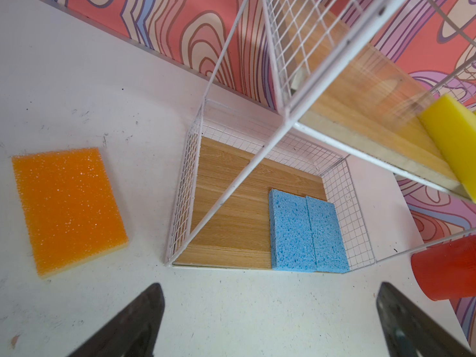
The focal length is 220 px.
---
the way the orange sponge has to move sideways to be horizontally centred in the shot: right.
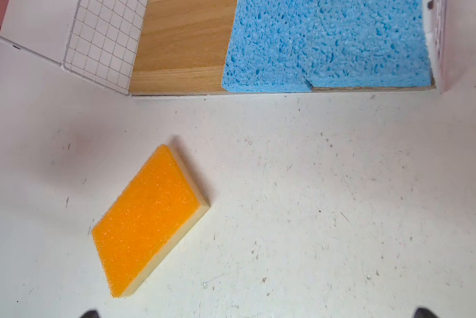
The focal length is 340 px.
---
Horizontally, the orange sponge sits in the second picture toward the left.
